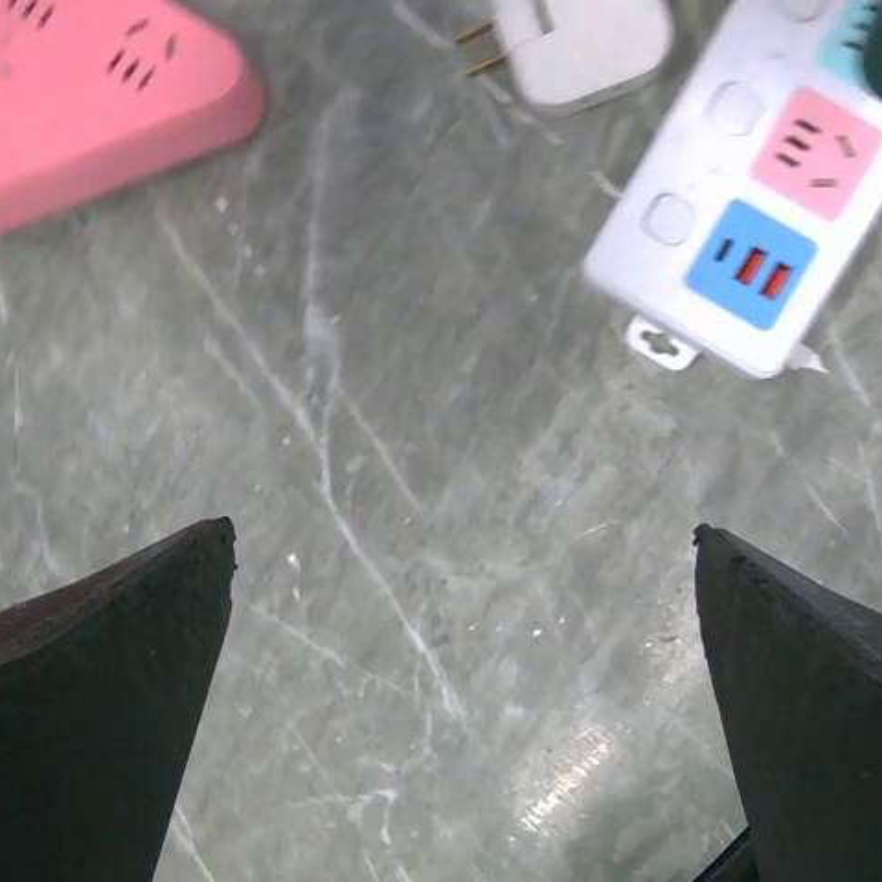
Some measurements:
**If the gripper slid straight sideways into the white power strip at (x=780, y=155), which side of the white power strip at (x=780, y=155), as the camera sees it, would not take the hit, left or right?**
Right.

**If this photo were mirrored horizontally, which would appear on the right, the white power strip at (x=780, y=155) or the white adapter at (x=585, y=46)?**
The white adapter.

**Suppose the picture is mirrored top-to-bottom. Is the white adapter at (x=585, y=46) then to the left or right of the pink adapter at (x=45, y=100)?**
Right.

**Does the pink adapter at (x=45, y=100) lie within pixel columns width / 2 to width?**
No.

